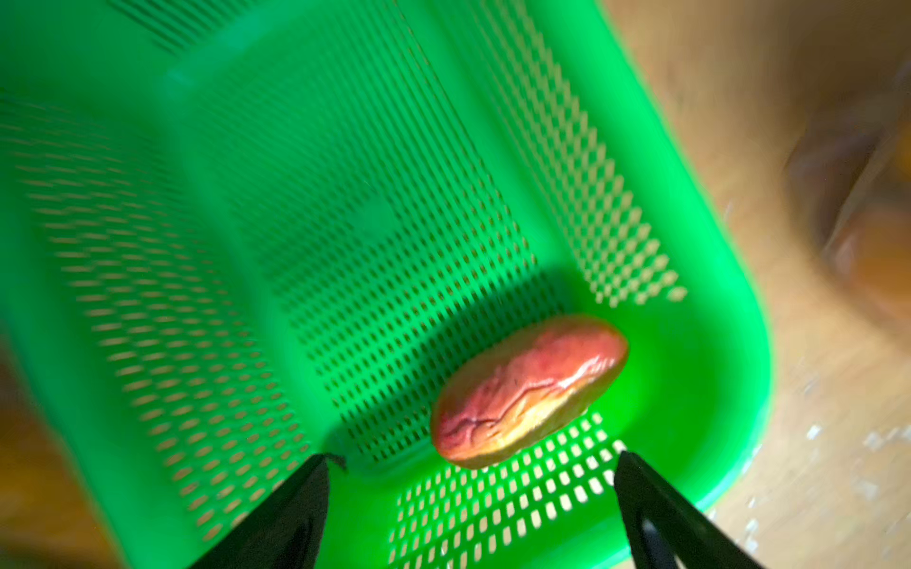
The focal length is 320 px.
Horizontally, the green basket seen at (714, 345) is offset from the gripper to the right.
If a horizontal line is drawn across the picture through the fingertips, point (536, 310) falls above it.
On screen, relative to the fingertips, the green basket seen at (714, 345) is higher.
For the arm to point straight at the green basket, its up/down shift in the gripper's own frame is 13 mm up.
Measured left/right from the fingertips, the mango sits 32 mm right.
